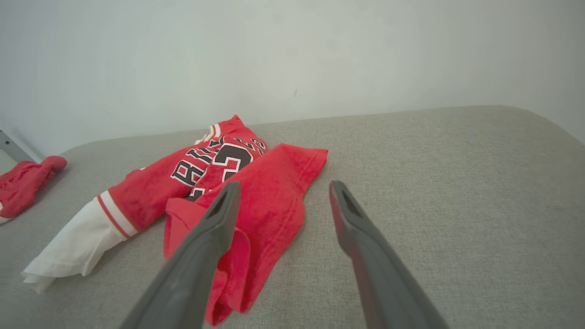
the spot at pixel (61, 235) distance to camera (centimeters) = 21.3
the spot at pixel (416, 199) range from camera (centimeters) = 23.4
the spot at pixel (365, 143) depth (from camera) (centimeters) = 32.4
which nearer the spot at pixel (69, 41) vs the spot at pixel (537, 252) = spot at pixel (537, 252)
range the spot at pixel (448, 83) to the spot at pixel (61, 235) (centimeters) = 67.4
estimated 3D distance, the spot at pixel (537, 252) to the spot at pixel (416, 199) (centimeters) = 10.1
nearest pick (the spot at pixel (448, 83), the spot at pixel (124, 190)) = spot at pixel (124, 190)
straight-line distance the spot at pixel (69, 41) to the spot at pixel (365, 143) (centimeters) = 74.1
